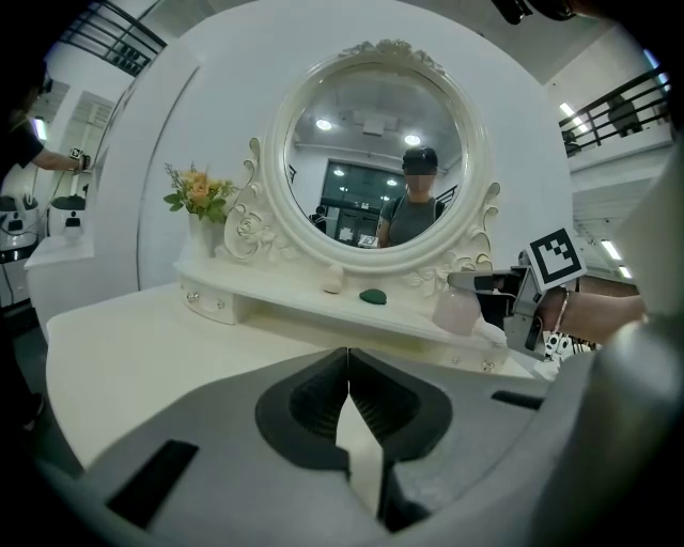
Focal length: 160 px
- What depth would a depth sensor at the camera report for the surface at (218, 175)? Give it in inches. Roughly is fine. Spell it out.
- Thirteen inches.
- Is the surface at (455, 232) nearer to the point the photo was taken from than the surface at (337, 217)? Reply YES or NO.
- YES.
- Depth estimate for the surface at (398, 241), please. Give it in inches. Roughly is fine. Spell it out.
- Thirteen inches.
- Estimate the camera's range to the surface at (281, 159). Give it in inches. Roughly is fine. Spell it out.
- Thirteen inches.
